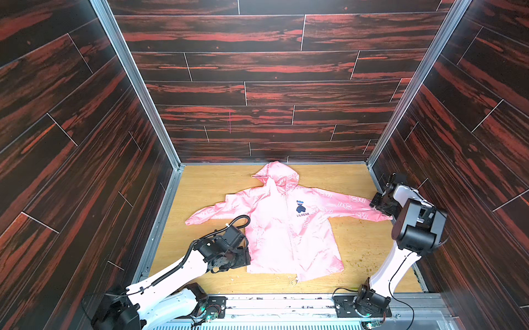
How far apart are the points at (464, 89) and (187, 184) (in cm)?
124.8
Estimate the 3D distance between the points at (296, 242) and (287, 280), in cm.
16.7
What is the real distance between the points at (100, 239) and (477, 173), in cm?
124.3
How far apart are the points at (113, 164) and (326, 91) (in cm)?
91.2
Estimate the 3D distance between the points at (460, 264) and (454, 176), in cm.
30.3
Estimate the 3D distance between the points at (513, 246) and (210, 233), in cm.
84.9
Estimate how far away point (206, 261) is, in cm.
54.2
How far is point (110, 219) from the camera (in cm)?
73.9
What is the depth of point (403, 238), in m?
0.547
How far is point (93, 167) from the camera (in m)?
0.660
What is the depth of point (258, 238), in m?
0.920
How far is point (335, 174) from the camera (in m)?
1.175
